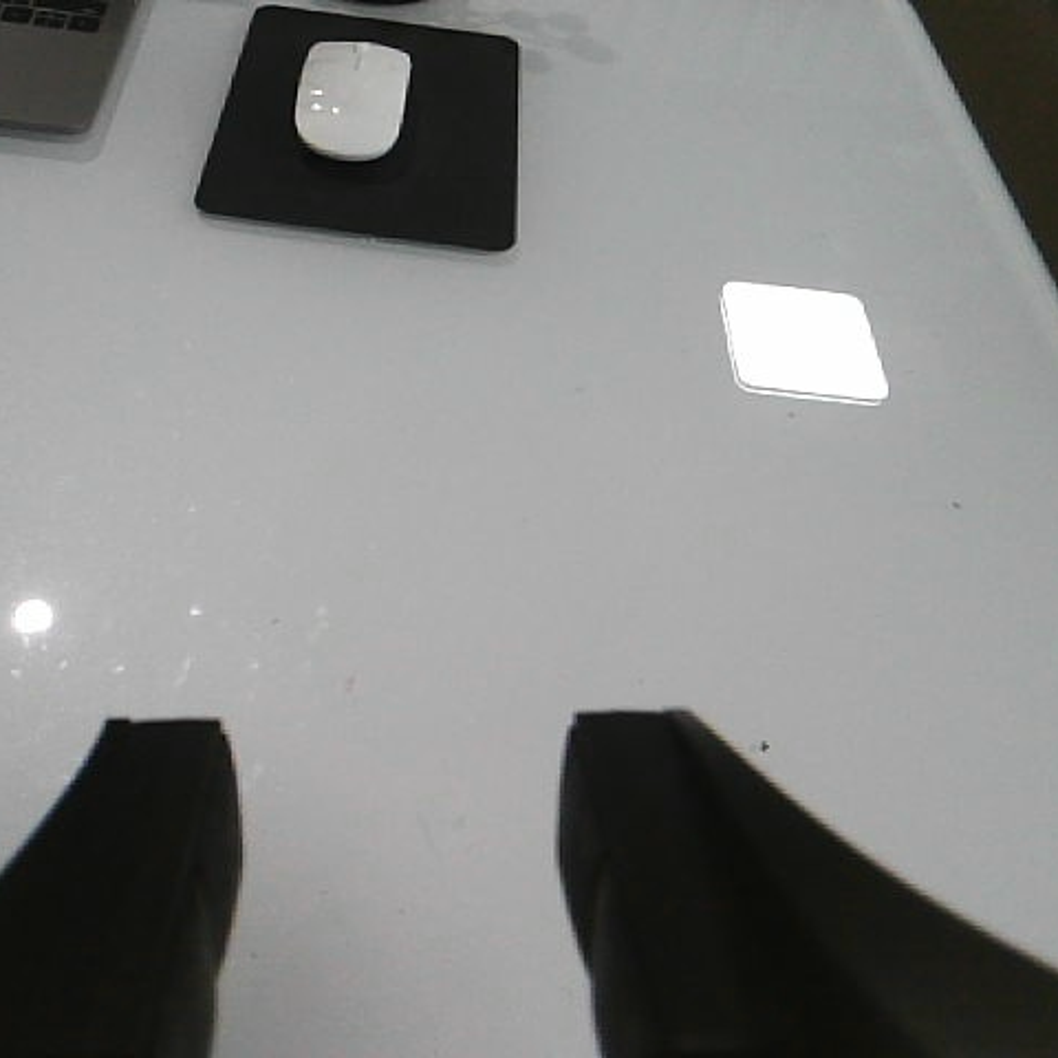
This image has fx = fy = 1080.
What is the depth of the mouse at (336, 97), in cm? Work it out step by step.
Physical size ≈ 5.6 cm
Edges: (299, 92), (403, 108)
Size in pixels = sqrt((403 - 299)^2 + (108 - 92)^2) = 105 px
Distance from the camera = focal length * physical size / size in pixels = 1080 * 5.6 / 105 = 57.6 cm
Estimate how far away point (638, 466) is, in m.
0.467
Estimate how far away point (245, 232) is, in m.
0.538
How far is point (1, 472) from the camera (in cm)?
43.4
